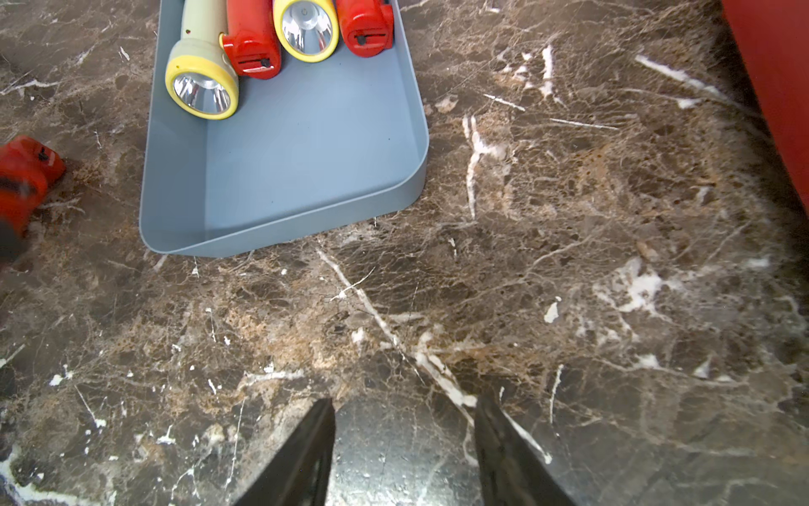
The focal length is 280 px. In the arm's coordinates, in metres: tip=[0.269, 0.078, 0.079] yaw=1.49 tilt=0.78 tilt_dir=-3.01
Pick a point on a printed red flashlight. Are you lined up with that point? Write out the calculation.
Printed red flashlight: at (251, 44)
Where the gripper would land if lowered vertically: (429, 385)
Offset right in the image ≈ -0.122 m
Offset up in the image ≈ 0.218 m
Image right, in the arm's axes = (cos(yaw), sin(yaw)) = (cos(1.49), sin(1.49)) = (0.081, 0.997)
Image up, in the arm's axes = (-sin(yaw), cos(yaw)) = (-0.997, 0.081)
Move = offset right × image right + offset up × image up = -0.122 × (0.081, 0.997) + 0.218 × (-0.997, 0.081) = (-0.227, -0.104) m
New position = tip + move = (0.269, 0.078) + (-0.227, -0.104) = (0.042, -0.026) m
Distance to move = √((-0.227)² + (-0.104)²) = 0.250 m
Lined up (within 0.02 m)? 0.250 ≥ 0.02, so no
